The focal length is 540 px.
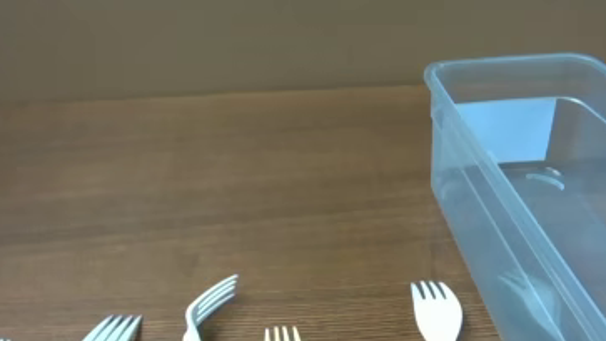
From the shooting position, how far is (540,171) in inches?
17.38

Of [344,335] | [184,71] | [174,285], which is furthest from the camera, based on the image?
[184,71]

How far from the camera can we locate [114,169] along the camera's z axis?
49.8 centimetres

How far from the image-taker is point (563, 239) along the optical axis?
1.220 feet

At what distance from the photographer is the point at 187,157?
1.663 ft

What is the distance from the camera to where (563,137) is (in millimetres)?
426

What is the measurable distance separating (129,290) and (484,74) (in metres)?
0.295

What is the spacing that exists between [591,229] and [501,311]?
132mm

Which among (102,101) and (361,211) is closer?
(361,211)

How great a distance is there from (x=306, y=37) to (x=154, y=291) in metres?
0.345

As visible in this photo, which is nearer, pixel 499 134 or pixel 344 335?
pixel 344 335

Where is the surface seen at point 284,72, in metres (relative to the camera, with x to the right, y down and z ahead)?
(-0.020, -0.109, 0.622)

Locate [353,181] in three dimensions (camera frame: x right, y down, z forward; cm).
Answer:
(4.3, 0.9, 45.5)

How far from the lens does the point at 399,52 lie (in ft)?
1.995

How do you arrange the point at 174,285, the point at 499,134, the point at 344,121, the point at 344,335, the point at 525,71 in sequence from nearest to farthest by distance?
the point at 344,335
the point at 174,285
the point at 525,71
the point at 499,134
the point at 344,121

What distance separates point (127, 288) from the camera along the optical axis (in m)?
0.363

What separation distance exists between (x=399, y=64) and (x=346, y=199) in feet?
0.796

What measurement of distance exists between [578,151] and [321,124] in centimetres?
23.9

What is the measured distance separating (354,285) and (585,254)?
0.161m

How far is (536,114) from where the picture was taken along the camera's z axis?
0.421 metres

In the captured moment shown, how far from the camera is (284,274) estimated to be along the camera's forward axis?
363 mm

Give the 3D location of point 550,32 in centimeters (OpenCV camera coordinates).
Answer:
(27.5, -15.3, 59.5)

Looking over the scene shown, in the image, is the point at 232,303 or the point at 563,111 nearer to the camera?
the point at 232,303
